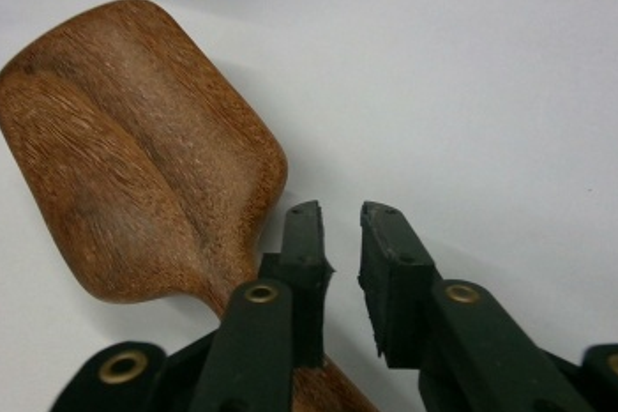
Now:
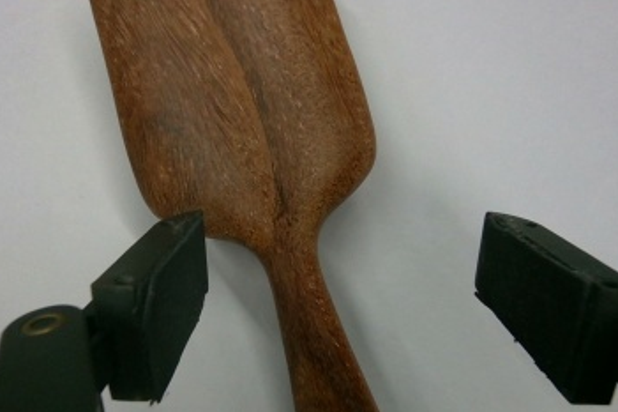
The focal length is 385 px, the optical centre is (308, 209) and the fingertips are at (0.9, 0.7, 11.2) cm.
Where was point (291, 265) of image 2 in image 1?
[229, 291]
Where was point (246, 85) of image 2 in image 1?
[139, 149]
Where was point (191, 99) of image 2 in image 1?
[96, 180]
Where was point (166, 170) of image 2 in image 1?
[91, 250]
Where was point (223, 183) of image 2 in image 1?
[141, 239]
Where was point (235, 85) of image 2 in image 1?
[130, 152]
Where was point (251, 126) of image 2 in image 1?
[152, 179]
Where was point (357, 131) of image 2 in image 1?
[255, 146]
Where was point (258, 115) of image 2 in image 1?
[156, 168]
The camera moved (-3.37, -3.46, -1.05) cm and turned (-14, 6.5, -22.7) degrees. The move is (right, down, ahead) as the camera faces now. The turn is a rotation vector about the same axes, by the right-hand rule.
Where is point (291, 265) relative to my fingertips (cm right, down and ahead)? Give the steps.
In image 1: (229, 291)
Lens distortion: small
Without the rotation = (229, 291) rotated by (14, -6.5, 22.7) degrees = (177, 153)
Disparity in x = 177 - 291 = -114 px
Pixels from centre = 177 - 308 = -131 px
Depth = (focal length * move right - pixels from centre * move ahead) / disparity = (385 * (-3.37) - (-131) * (-1.05)) / (-114) = (-1297.45 - 137.55) / (-114) = -1435 / (-114) = 12.6 cm
Right of the camera = (x - centre x) * depth / focal length = (291 - 308) * 12.6 / 385 = -0.6 cm
Down from the camera = (y - centre y) * depth / focal length = (265 - 209) * 12.6 / 385 = 1.8 cm
Offset = (right, down, depth) - fingertips = (-0.6, 1.8, 12.6) - (0.9, 0.7, 11.2) = (-1.5, 1.1, 1.4) cm
Would closing now pinch that exact spot? maybe
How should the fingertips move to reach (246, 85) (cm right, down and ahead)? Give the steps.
In image 1: (139, 149)
Lens distortion: small
Without the rotation = (139, 149) rotated by (14, -6.5, 22.7) degrees = (128, -40)
Disparity in y = -40 - 85 = -125 px
Pixels from centre = -40 - 209 = -249 px
Depth = (focal length * move down - pixels from centre * move ahead) / disparity = (385 * (-3.46) - (-249) * (-1.05)) / (-125) = (-1332.1 - 261.45) / (-125) = -1593.55 / (-125) = 12.7 cm
Right of the camera = (x - centre x) * depth / focal length = (246 - 308) * 12.7 / 385 = -2.0 cm
Down from the camera = (y - centre y) * depth / focal length = (85 - 209) * 12.7 / 385 = -4.1 cm
Offset = (right, down, depth) - fingertips = (-2.0, -4.1, 12.7) - (0.9, 0.7, 11.2) = (-2.9, -4.8, 1.5) cm
Would closing now pinch that exact spot? no
